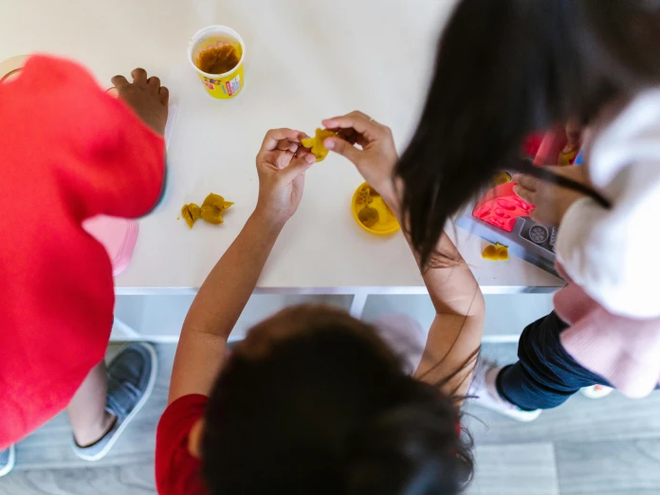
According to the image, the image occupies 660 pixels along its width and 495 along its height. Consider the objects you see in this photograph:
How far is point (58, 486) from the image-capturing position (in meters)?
1.05

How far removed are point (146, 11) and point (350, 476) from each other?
29.8 inches

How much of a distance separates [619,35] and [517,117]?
0.10 m

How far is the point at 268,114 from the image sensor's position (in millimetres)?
711

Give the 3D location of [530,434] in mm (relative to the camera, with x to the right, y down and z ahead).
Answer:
(454, 424, 1078)

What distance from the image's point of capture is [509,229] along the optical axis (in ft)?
2.10

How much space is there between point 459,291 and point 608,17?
34cm

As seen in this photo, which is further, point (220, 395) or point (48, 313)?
point (48, 313)

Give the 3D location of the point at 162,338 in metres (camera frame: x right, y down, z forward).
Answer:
(-0.39, 0.21, 1.11)

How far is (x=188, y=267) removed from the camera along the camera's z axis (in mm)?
649

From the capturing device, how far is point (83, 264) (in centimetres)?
53

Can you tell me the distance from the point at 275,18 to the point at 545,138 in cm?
45

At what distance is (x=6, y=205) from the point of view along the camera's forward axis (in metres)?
0.44

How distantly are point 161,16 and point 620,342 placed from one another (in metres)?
0.81

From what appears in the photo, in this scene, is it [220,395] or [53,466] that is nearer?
[220,395]

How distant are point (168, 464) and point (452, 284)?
0.40 meters

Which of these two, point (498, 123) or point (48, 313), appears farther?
point (48, 313)

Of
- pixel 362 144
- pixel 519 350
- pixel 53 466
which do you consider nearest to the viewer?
pixel 362 144

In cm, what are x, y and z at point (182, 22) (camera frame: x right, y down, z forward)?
(-24, -36, 76)

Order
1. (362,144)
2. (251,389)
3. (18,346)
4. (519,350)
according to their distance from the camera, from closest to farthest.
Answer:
(251,389) → (18,346) → (362,144) → (519,350)

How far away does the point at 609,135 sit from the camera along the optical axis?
43 cm

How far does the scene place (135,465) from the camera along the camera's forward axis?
3.49 feet

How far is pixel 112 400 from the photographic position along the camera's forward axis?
41.8 inches
